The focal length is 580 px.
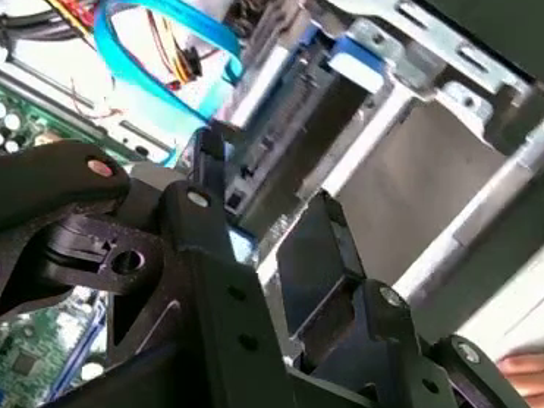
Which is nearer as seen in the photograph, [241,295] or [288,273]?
[241,295]

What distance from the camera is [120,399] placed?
0.232ft

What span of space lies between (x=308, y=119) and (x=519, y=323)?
1.018ft

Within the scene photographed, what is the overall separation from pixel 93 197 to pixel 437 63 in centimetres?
12.8

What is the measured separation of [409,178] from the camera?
0.291 meters

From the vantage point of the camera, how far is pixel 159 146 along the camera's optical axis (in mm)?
349

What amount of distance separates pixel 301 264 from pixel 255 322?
60 mm

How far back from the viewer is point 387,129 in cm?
34.6

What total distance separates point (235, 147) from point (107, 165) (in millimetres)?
90

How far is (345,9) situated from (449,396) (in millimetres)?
109

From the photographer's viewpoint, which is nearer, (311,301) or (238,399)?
(238,399)

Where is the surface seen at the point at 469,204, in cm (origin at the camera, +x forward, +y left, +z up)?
(19.6, -6.5, -0.1)

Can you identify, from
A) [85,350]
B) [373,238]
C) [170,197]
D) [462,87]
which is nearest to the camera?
[170,197]

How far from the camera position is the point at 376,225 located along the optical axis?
300 mm

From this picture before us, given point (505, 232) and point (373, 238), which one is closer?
point (505, 232)

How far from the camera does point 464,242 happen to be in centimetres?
19.7

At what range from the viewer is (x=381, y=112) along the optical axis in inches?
7.59

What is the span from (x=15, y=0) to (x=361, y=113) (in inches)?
8.52

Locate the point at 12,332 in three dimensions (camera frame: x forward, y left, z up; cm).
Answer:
(39.3, 18.4, -9.1)

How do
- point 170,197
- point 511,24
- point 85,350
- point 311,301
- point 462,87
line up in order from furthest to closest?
1. point 85,350
2. point 462,87
3. point 511,24
4. point 311,301
5. point 170,197

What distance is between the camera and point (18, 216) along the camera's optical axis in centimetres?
8.4

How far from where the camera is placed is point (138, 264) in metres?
0.112

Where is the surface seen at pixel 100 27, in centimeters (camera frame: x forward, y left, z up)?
(17.7, 5.3, 5.4)
